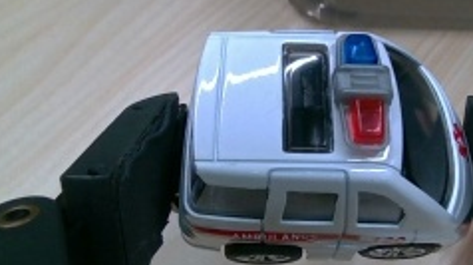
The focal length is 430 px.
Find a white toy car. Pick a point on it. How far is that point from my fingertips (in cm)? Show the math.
Where the fingertips would meet: at (322, 132), depth ≈ 11.4 cm
White toy car: at (328, 172), depth ≈ 7.6 cm
Ahead = object depth - fingertip depth = 7.6 - 11.4 = -3.8 cm
Right of the fingertips ≈ -0.2 cm
Down from the fingertips ≈ 0.5 cm
Total distance = √(ahead² + right² + down²) = √((-3.8)² + (-0.2)² + 0.5²) = 3.8 cm
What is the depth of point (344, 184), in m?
0.076
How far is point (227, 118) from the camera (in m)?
0.082
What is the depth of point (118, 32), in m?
0.217
